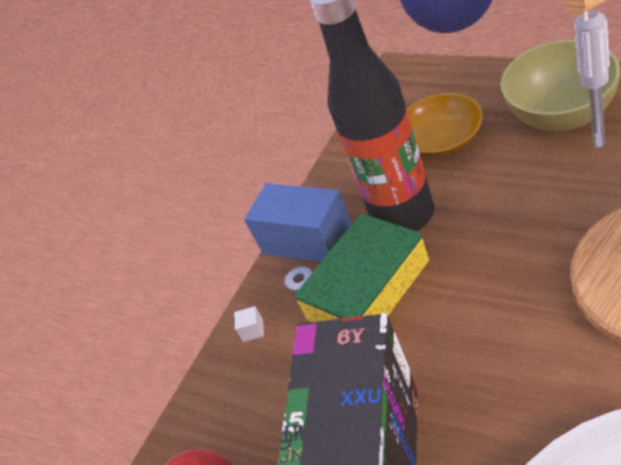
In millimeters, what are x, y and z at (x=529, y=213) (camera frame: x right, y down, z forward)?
(190, -17, 714)

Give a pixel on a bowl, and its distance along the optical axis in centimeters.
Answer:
(444, 122), 82.3 centimeters

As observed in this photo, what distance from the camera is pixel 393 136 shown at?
667mm

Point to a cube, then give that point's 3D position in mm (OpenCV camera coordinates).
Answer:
[249,324], at (-51, 77, 703)

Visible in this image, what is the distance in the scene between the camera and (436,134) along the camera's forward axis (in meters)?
0.82

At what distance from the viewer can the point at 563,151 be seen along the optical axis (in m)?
0.75

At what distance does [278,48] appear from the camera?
264.3 cm

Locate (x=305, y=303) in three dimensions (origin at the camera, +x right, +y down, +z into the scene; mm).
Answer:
(-4, 58, 681)

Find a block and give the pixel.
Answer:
[297,221]

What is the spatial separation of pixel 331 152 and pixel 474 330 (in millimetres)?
280

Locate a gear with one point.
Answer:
[296, 276]

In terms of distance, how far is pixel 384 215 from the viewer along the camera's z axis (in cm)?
72.8

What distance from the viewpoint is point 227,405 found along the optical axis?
2.216 ft

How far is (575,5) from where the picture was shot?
1.215 feet

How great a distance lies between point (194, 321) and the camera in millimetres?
1958
